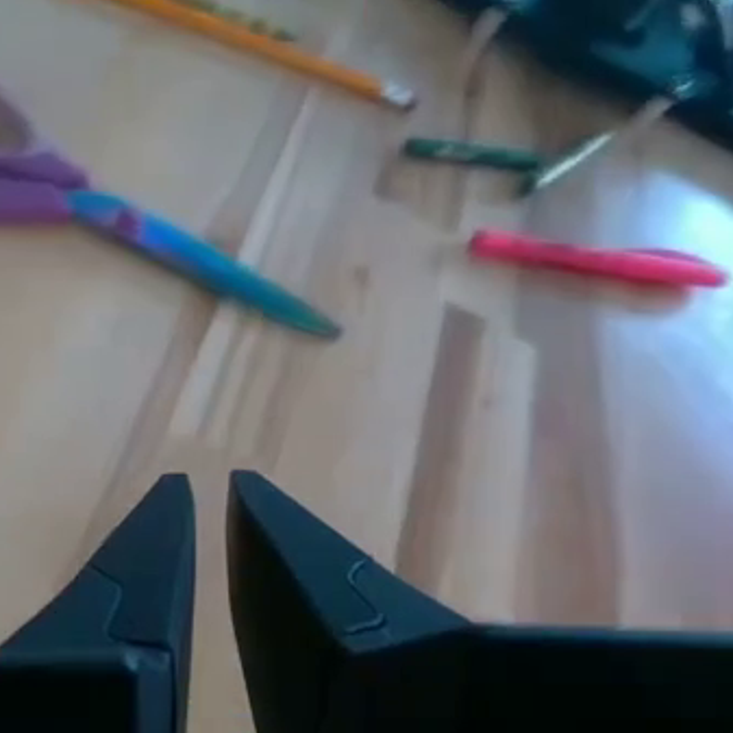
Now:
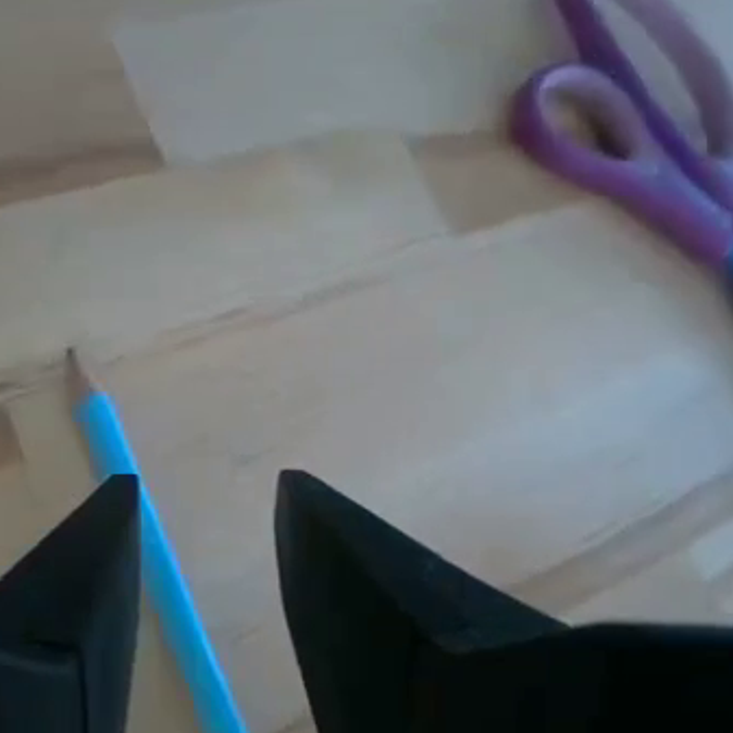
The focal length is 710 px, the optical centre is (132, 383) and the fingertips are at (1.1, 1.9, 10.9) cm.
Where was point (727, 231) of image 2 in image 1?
[58, 195]
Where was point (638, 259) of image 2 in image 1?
[20, 255]
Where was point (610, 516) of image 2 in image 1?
[110, 440]
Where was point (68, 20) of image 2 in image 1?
out of view
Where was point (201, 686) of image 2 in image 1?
out of view
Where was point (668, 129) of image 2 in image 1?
out of view
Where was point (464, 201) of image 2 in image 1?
out of view
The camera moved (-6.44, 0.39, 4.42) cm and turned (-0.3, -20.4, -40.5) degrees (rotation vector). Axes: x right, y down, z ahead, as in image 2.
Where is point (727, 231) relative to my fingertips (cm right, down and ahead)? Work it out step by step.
In image 1: (58, 195)
Lens distortion: small
Without the rotation = (58, 195) rotated by (0.3, 20.4, 40.5) degrees = (447, 267)
Shift in x = 447 − 727 = -280 px
Pixels from centre = 447 − 132 = 315 px
Depth = (focal length × move right − pixels from centre × move ahead) / shift = (710 × (-6.44) − 315 × 4.42) / (-280) = (-4572.4 − 1392.3) / (-280) = -5964.7 / (-280) = 21.3 cm
Right of the camera ≈ 18.1 cm
Down from the camera ≈ -4.6 cm
Offset = (right, down, depth) − fingertips = (18.1, -4.6, 21.3) − (1.1, 1.9, 10.9) = (17.0, -6.5, 10.4) cm
Is that point where the fingertips would close? no
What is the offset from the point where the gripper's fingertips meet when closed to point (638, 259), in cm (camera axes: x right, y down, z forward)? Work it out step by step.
In image 1: (20, 255)
Lens distortion: small
Without the rotation = (20, 255) rotated by (0.3, 20.4, 40.5) degrees = (371, 293)
Shift in x = 371 − 638 = -267 px
Pixels from centre = 371 − 132 = 239 px
Depth = (focal length × move right − pixels from centre × move ahead) / shift = (710 × (-6.44) − 239 × 4.42) / (-267) = (-4572.4 − 1056.38) / (-267) = -5628.78 / (-267) = 21.1 cm
Right of the camera ≈ 15.2 cm
Down from the camera ≈ -3.7 cm
Offset = (right, down, depth) − fingertips = (15.2, -3.7, 21.1) − (1.1, 1.9, 10.9) = (14.1, -5.6, 10.2) cm
Is that point where the fingertips would close? no
